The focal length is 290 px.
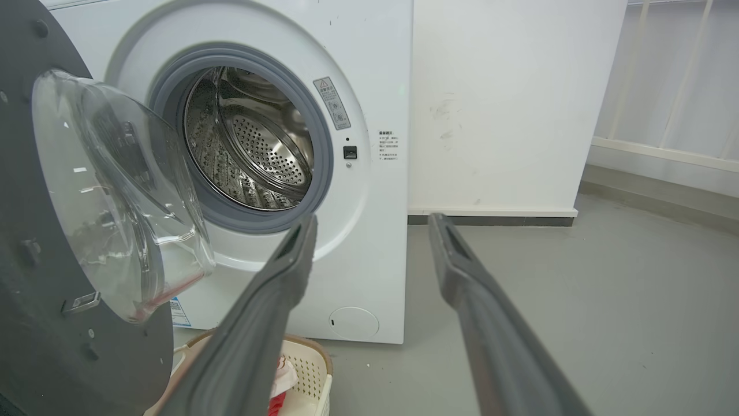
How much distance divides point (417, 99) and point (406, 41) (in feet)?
1.99

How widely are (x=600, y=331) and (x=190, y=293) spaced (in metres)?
0.99

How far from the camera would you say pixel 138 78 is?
47.1cm

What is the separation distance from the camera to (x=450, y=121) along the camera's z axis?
0.98 metres

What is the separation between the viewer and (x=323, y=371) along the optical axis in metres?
0.52

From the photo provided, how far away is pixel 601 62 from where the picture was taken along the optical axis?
846mm

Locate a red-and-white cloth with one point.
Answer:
(281, 376)

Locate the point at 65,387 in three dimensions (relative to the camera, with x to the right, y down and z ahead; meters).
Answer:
(-0.180, 0.110, 0.161)

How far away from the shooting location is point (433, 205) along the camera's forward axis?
1.12 metres

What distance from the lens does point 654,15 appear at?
107.4 centimetres

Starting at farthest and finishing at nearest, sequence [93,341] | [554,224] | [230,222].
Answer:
[554,224] > [230,222] > [93,341]

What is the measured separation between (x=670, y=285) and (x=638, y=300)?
0.480 ft

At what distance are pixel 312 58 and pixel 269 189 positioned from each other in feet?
1.73

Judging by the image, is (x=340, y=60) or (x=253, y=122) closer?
(x=340, y=60)

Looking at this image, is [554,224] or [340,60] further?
[554,224]

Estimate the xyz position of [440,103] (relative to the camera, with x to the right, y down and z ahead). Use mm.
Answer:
(251, -346, 960)

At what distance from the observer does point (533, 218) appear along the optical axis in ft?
3.63

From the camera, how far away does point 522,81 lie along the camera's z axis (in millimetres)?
900
